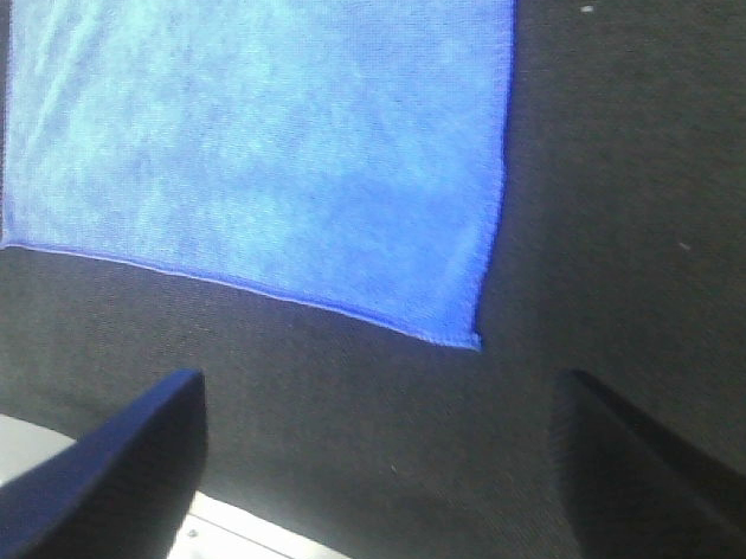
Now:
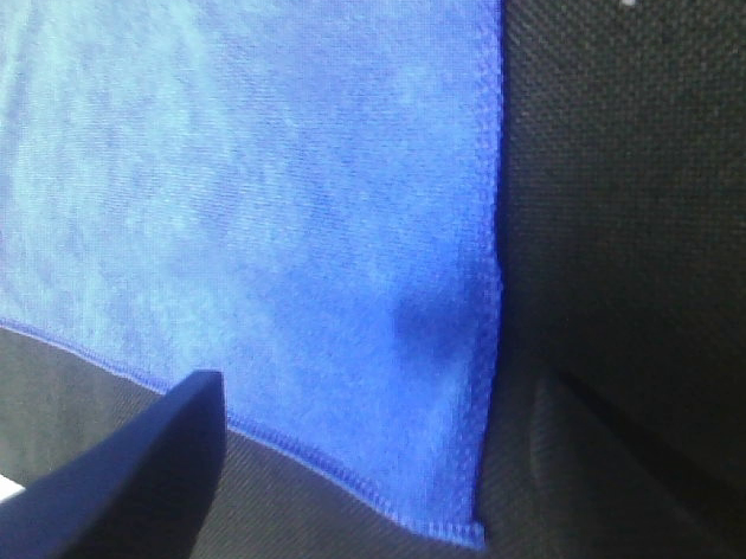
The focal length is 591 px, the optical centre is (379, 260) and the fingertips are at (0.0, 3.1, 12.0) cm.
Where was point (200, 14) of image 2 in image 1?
out of view
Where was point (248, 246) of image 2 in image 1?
[316, 159]
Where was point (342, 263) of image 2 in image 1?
[394, 166]
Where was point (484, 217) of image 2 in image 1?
[495, 133]
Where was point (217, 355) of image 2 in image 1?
[272, 247]
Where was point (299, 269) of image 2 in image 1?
[358, 172]
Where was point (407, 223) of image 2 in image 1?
[442, 139]
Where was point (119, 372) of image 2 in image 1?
[171, 271]
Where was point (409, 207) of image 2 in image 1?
[443, 129]
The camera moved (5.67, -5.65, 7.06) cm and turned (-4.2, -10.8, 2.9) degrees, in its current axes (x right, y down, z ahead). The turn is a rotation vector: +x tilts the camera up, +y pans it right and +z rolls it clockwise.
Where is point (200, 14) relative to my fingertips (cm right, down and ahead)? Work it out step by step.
Match in image 1: out of view, so can't triangulate
Estimated depth ≈ 17.9 cm
Right of the camera = (x - centre x) · depth / focal length = (200 - 379) · 17.9 / 591 = -5.4 cm
Down from the camera = (y - centre y) · depth / focal length = (14 - 260) · 17.9 / 591 = -7.5 cm
Offset = (right, down, depth) - fingertips = (-5.4, -7.5, 17.9) - (0.0, 3.1, 12.0) = (-5.4, -10.6, 5.9) cm
Is that point where the fingertips would close? no
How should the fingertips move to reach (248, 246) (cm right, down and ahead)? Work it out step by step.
Match in image 1: (316, 159)
Lens distortion: small
With the camera's turn undone = (316, 159) rotated by (4.2, 10.8, -2.9) degrees = (421, 115)
Parallax in x = 421 - 248 = 173 px
Pixels from centre = 421 - 379 = 42 px
Depth = (focal length · move right - pixels from centre · move ahead) / parallax = (591 · 5.67 - 42 · 7.06) / 173 = (3350.97 - 296.52) / 173 = 3054.45 / 173 = 17.7 cm
Right of the camera = (x - centre x) · depth / focal length = (248 - 379) · 17.7 / 591 = -3.9 cm
Down from the camera = (y - centre y) · depth / focal length = (246 - 260) · 17.7 / 591 = -0.4 cm
Offset = (right, down, depth) - fingertips = (-3.9, -0.4, 17.7) - (0.0, 3.1, 12.0) = (-3.9, -3.5, 5.7) cm
Is that point where the fingertips would close? no
